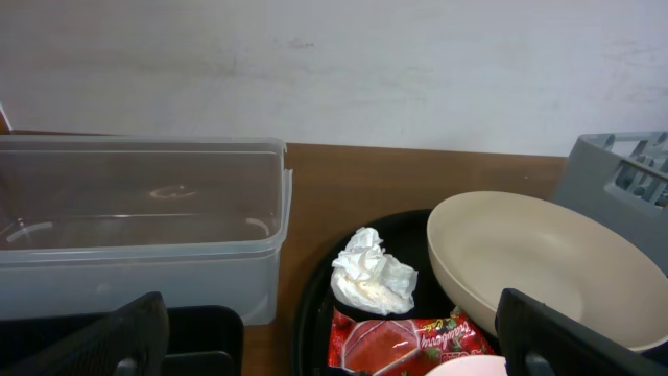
Question: Horizontally in the photo, is the path from the round black tray at (x=402, y=228) to the shallow black tray at (x=205, y=349) to the right or to the left?
Answer: left

Question: If the shallow black tray at (x=205, y=349) stays put, which way does the tissue go to reach it, right or left?
Answer: left

Question: With an aperture of 0.18 metres, is the gripper wide enough for the tissue? (Y/N)
Answer: Y

